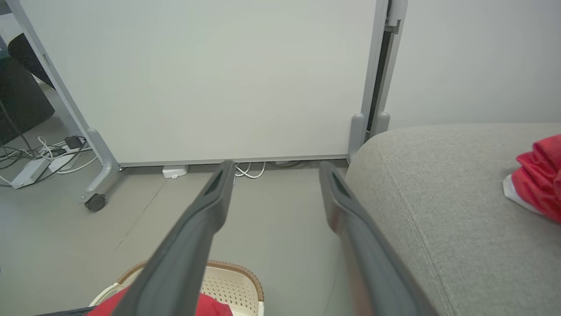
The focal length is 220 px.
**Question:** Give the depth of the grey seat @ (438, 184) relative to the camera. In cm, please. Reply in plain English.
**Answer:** In this image, the depth of the grey seat @ (438, 184) is roughly 27.1 centimeters.

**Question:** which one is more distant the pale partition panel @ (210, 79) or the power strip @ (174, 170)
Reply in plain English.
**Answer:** As for the pale partition panel @ (210, 79) and the power strip @ (174, 170), the farther away is the power strip.

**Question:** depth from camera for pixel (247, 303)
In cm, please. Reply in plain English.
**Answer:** In this image, the depth of pixel (247, 303) is roughly 42.5 centimeters.

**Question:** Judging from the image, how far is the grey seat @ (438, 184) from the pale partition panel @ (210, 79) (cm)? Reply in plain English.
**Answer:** As the crow flies, the grey seat @ (438, 184) to the pale partition panel @ (210, 79) is 62.0 centimeters.

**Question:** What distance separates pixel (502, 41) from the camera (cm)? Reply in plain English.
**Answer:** Pixel (502, 41) lies at roughly 53.3 centimeters from the camera.

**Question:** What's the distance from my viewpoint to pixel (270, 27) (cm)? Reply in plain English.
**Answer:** The range from the camera to pixel (270, 27) is 55.9 centimeters.

